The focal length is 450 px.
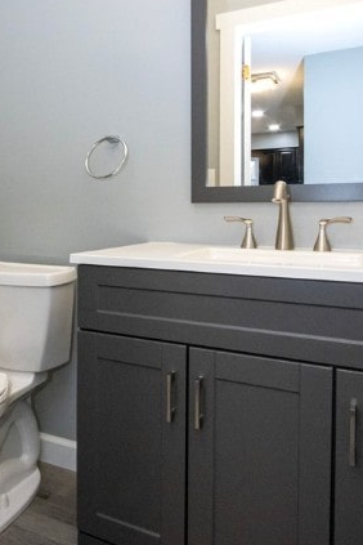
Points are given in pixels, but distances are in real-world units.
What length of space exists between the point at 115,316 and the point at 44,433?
100 centimetres

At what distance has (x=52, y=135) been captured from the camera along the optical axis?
1.76 meters

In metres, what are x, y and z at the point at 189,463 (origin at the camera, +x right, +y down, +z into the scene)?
(0.01, 0.44, 1.15)

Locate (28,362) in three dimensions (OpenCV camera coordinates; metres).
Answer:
(-0.55, 0.31, 1.62)

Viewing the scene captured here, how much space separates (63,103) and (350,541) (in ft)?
5.30

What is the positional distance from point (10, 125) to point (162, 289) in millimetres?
1202

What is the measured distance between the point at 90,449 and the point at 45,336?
19.2 inches

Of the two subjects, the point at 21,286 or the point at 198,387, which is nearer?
the point at 198,387

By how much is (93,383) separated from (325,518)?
1.95ft

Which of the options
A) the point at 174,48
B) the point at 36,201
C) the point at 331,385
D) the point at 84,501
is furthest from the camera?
the point at 36,201

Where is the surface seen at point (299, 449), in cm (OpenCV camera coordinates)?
(24, 36, 105)

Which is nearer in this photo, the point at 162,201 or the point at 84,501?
the point at 84,501

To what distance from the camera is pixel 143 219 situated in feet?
5.42

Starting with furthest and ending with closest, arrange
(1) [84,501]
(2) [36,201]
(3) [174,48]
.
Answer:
(2) [36,201] > (3) [174,48] > (1) [84,501]

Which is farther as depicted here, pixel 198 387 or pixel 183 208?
pixel 183 208

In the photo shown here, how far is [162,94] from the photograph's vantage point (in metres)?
1.56

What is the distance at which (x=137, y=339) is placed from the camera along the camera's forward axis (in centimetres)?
117

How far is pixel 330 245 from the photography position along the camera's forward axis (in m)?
1.41

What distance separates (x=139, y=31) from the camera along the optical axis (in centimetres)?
156

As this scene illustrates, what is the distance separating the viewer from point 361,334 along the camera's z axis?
0.98m

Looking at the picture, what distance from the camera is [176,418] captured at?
3.77 feet

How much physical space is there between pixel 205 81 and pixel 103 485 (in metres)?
1.26

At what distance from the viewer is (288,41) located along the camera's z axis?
4.67 feet
